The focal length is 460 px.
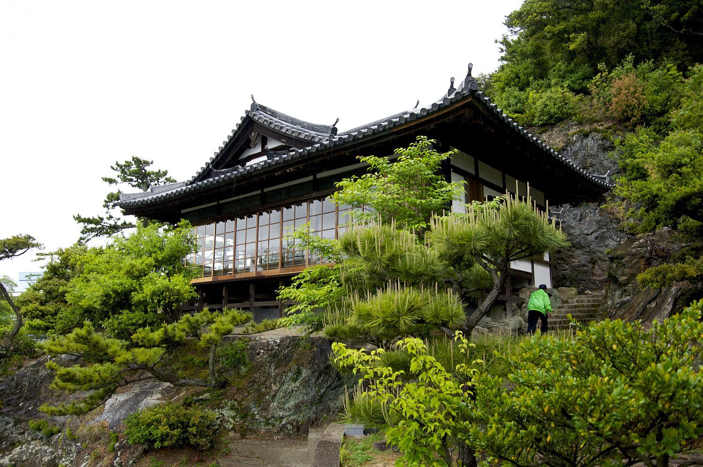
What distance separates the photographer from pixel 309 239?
30.3ft

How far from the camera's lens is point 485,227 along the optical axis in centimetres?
566

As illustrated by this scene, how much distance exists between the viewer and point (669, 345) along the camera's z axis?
313 cm

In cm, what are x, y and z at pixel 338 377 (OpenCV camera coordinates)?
(-27, 306, 986)

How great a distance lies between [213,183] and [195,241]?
6.46 feet

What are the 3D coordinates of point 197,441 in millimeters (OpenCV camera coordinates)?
(-2860, 3845, 8602)

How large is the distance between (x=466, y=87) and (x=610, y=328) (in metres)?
6.83

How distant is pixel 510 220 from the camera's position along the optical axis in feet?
18.1

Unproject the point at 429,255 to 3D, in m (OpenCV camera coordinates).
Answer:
(1.01, 0.28, 6.04)

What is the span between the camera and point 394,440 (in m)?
4.43

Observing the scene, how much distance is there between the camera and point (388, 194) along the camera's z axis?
29.1ft

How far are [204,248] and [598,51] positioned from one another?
23916mm

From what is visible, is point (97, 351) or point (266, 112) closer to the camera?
point (97, 351)

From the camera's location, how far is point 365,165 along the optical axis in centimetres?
1204

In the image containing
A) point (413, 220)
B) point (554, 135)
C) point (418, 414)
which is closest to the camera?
point (418, 414)

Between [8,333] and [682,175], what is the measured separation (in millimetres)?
18833

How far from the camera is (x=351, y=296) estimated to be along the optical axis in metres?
7.06

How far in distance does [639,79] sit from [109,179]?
32.4m

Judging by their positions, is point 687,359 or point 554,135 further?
point 554,135

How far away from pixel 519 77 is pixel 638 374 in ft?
92.2

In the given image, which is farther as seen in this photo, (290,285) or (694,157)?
(290,285)

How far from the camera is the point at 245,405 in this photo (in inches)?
392

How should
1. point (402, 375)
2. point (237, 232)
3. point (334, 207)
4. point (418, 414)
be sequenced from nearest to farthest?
point (418, 414) < point (402, 375) < point (334, 207) < point (237, 232)
